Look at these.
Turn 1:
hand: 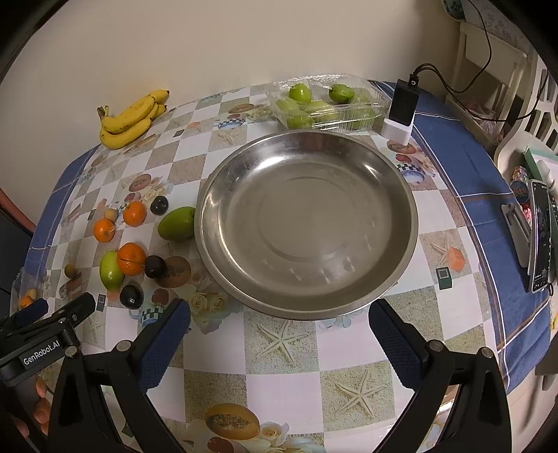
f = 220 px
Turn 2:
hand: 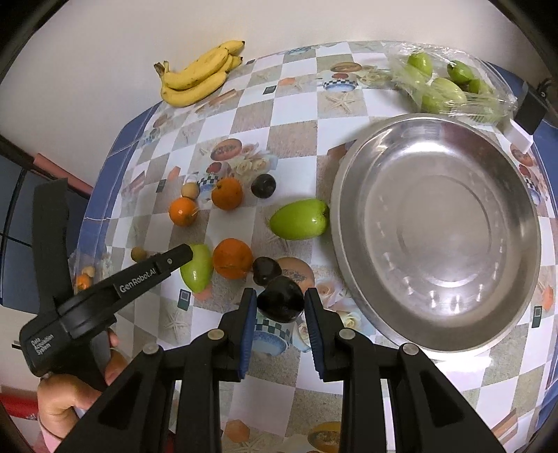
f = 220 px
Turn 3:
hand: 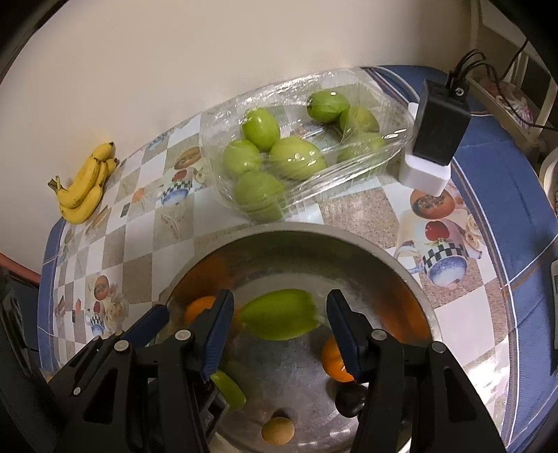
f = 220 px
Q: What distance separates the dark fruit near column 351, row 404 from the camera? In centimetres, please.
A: approximately 10.9 centimetres
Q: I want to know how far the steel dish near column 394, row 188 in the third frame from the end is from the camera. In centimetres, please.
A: approximately 21.5 centimetres
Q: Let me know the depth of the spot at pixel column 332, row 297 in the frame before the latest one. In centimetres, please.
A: approximately 18.7 centimetres
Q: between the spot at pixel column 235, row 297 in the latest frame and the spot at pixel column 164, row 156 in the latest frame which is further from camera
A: the spot at pixel column 164, row 156 in the latest frame
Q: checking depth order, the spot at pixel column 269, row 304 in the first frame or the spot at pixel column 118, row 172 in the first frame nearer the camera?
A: the spot at pixel column 269, row 304 in the first frame
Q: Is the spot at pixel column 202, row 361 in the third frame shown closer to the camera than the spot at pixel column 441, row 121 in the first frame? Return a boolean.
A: true
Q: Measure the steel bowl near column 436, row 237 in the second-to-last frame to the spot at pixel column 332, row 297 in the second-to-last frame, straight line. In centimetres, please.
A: approximately 11.7 centimetres
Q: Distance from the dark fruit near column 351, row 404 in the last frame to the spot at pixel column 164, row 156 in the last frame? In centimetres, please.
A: approximately 39.8 centimetres
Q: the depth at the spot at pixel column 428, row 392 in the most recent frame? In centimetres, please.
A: approximately 4.4 centimetres
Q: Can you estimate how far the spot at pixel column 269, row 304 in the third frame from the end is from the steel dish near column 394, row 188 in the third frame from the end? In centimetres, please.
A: approximately 18.5 centimetres
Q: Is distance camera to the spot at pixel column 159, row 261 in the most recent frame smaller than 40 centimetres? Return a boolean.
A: true
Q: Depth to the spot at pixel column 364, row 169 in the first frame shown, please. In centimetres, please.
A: approximately 24.7 centimetres
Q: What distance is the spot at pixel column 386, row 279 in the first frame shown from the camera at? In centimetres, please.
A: approximately 16.3 centimetres
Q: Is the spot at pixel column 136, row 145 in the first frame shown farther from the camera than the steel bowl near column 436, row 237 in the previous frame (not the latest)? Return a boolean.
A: true
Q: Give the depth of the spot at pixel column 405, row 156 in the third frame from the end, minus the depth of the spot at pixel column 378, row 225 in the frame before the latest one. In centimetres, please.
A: 8.2 centimetres
